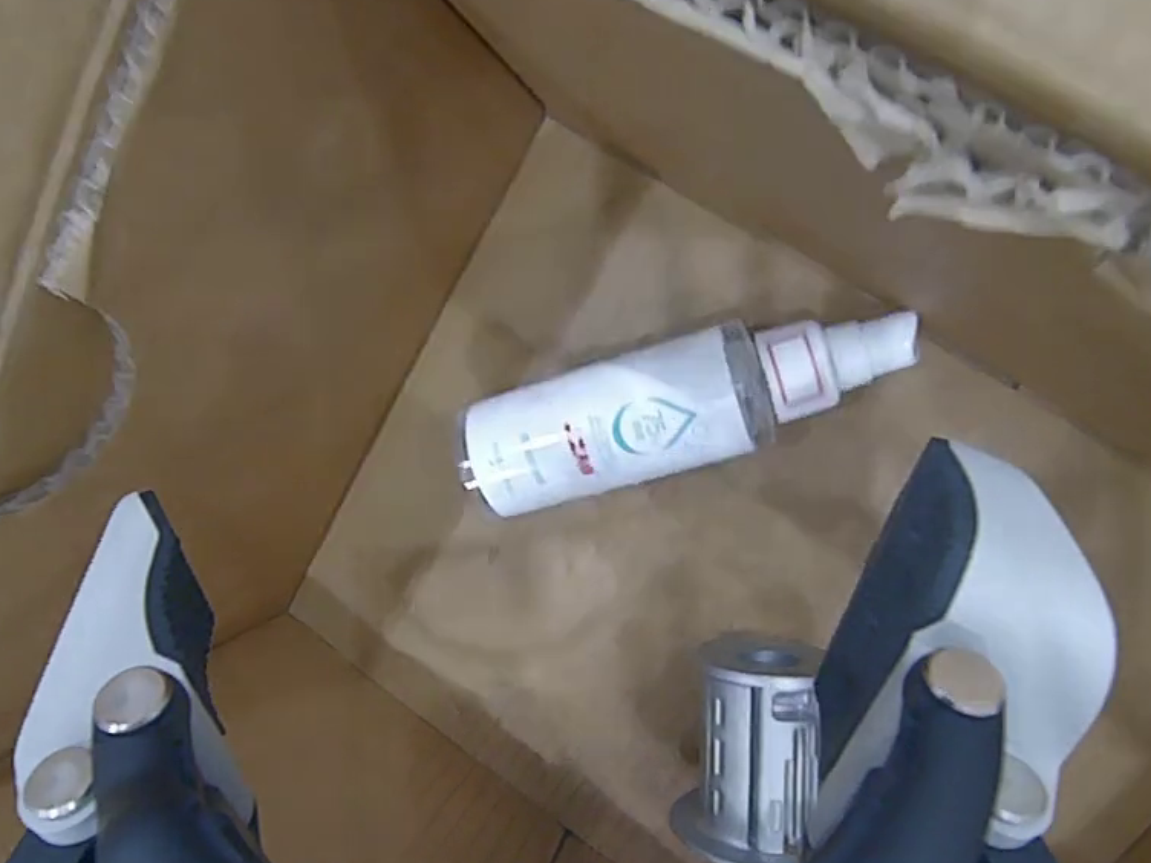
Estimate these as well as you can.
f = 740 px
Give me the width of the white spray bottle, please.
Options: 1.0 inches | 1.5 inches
1.5 inches
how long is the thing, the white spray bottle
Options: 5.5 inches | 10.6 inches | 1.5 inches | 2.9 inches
5.5 inches
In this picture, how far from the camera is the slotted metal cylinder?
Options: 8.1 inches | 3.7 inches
8.1 inches
